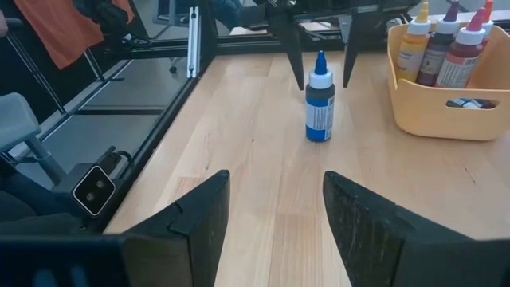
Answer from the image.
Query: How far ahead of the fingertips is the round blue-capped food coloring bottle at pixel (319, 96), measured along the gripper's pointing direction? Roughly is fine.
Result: About 21 centimeters
